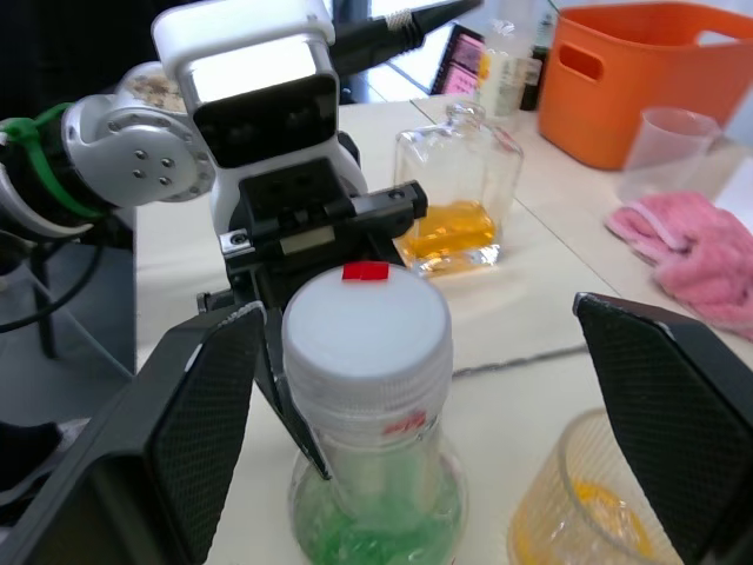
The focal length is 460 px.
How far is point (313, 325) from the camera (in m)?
0.10
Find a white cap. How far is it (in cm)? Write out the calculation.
Location: (367, 344)
Endpoints: (283, 355), (451, 346)
Size in the image = √((451 - 283)² + (355 - 346)²) = 168 px
Actual size ≈ 3.6 cm
Depth = focal length × actual size / size in the image = 460 × 3.6 / 168 = 9.9 cm
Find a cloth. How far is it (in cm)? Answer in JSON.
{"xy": [699, 246], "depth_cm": 38.1}
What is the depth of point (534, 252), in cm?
43.8
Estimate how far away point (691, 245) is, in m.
0.40
